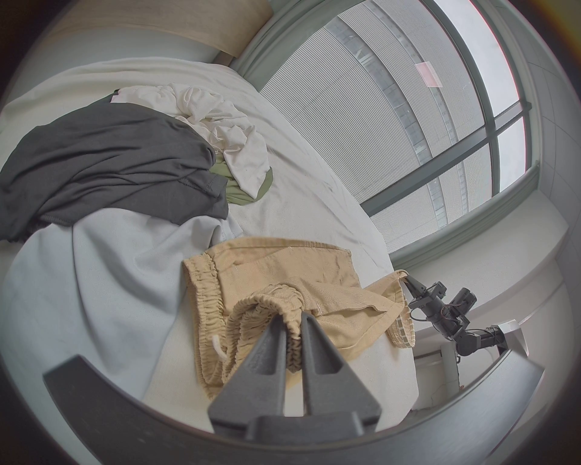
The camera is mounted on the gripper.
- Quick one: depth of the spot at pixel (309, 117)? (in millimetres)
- Around 955 millimetres.
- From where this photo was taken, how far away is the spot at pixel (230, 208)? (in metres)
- Somewhere near 0.244 metres.
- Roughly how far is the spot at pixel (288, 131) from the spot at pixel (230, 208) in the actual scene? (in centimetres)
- Estimated: 68.5 centimetres.
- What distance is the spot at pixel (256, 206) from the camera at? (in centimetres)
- The spot at pixel (256, 206) sits about 29.6 centimetres away.
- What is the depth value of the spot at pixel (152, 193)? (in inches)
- Roughly 4.8 inches.
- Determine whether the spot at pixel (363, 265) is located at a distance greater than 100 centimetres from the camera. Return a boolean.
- False
